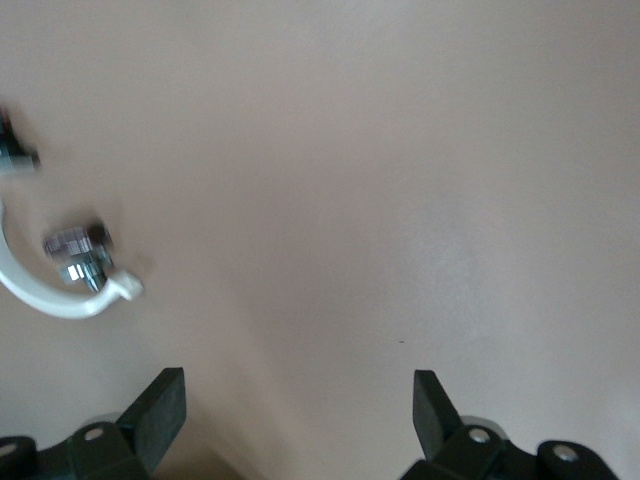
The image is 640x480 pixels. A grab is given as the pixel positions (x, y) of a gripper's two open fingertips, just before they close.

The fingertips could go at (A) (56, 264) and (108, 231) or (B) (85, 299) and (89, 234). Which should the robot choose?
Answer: A

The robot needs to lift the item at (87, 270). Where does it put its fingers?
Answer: [[78, 283], [82, 215]]

